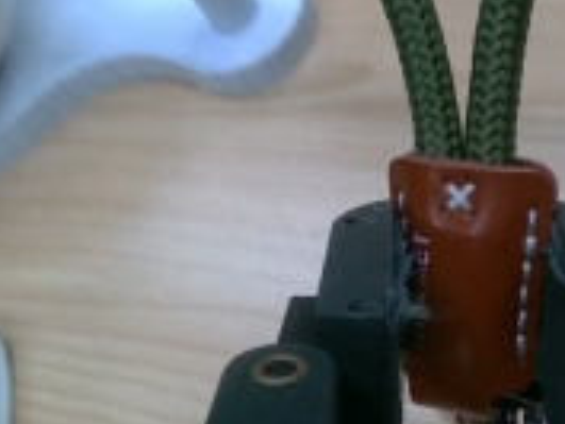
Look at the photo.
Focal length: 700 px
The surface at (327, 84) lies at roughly 26.0 cm from the camera.
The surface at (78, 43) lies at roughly 29.3 cm from the camera.
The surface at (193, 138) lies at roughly 27.3 cm from the camera.
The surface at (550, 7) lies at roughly 23.7 cm from the camera.
